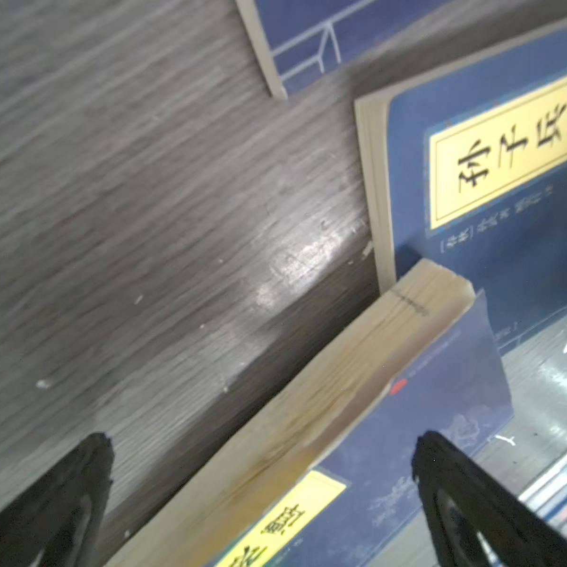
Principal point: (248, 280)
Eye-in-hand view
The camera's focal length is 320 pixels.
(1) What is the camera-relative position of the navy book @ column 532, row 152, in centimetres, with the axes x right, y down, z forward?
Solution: [9.9, -4.1, 11.7]
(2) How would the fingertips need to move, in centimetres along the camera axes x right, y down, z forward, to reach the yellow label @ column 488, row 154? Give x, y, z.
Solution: [7.9, -8.8, 1.5]
